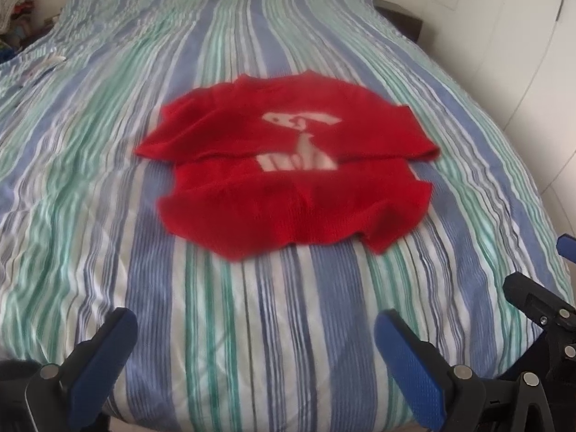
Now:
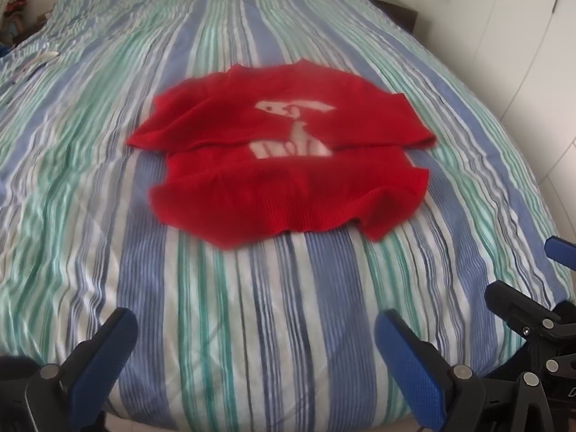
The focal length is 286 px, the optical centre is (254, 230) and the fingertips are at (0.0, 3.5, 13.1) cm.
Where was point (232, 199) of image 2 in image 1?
[239, 211]
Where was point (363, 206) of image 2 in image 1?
[367, 219]
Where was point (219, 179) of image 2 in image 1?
[227, 191]
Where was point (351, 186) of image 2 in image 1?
[356, 199]
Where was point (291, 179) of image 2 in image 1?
[297, 192]
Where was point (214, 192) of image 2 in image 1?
[222, 203]
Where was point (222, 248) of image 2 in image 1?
[229, 259]
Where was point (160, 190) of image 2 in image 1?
[168, 201]
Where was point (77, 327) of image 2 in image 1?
[85, 334]
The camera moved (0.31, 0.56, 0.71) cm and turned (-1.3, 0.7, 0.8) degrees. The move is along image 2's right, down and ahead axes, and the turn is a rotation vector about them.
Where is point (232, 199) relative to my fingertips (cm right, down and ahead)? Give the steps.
Same point in image 1: (239, 211)
Lens distortion: small
Without the rotation = (239, 211) rotated by (1.3, -0.7, -0.8) degrees = (235, 205)
Parallax in y = 205 − 199 = 6 px, too small to triangulate
Estimated depth ≈ 30.8 cm
Right of the camera = (x − centre x) × depth / focal length = (232 − 254) × 30.8 / 286 = -2.4 cm
Down from the camera = (y − centre y) × depth / focal length = (199 − 230) × 30.8 / 286 = -3.3 cm
From the fingertips = (right, down, depth) − fingertips = (-2.4, -3.3, 30.8) − (0.0, 3.5, 13.1) = (-2.4, -6.8, 17.7) cm
Between the fingers? no
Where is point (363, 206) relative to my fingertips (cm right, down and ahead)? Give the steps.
Same point in image 1: (367, 219)
Lens distortion: small
Without the rotation = (367, 219) rotated by (1.3, -0.7, -0.8) degrees = (363, 211)
Parallax in y = 211 − 206 = 5 px, too small to triangulate
Estimated depth ≈ 29.7 cm
Right of the camera ≈ 12.0 cm
Down from the camera ≈ -2.6 cm
From the fingertips = (right, down, depth) − fingertips = (12.0, -2.6, 29.7) − (0.0, 3.5, 13.1) = (12.0, -6.1, 16.6) cm
Between the fingers? no
